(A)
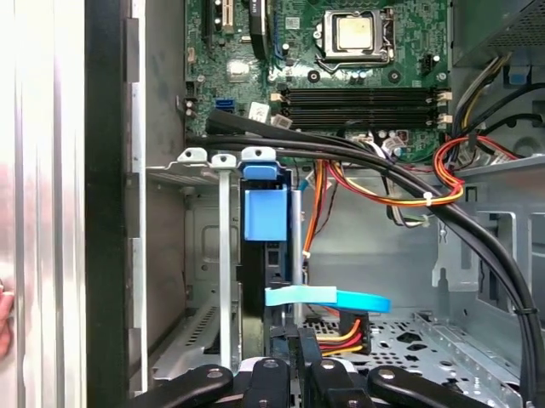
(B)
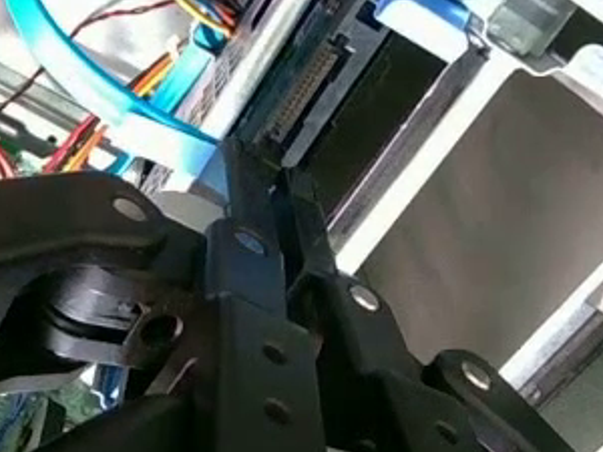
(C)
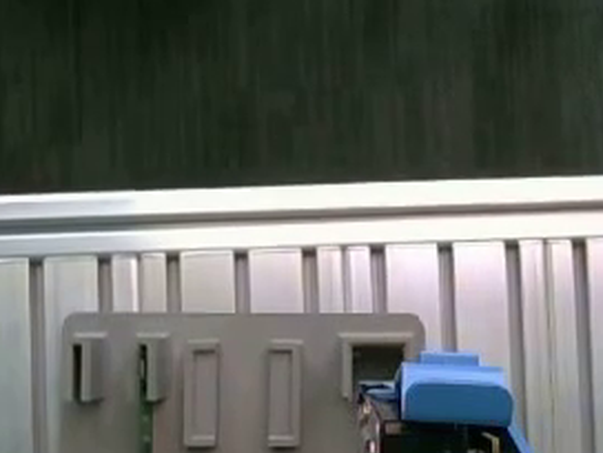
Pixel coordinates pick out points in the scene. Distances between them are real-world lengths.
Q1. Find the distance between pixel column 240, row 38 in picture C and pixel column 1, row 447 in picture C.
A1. 0.986 metres

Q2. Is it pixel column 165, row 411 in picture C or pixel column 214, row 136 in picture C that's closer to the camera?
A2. pixel column 165, row 411 in picture C

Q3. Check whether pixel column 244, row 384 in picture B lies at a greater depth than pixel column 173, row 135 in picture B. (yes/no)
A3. no

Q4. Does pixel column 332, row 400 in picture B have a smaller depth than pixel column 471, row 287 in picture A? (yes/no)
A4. yes

